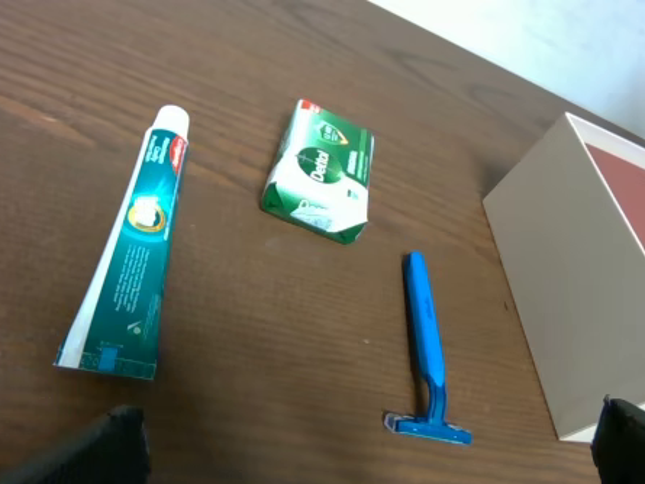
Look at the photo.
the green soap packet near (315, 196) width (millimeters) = 54
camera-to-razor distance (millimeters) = 217
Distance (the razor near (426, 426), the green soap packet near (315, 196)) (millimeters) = 129
